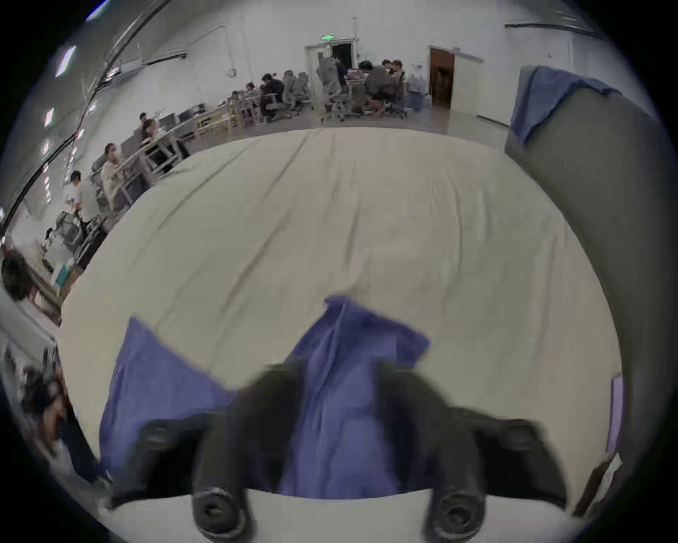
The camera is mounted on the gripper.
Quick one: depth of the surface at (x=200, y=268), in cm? 31.6 cm
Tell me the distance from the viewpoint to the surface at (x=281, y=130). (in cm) 281.4 cm
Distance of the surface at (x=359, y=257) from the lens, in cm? 29.7 cm
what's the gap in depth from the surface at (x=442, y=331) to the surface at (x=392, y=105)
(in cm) 262.1 cm
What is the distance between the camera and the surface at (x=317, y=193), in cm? 41.3 cm
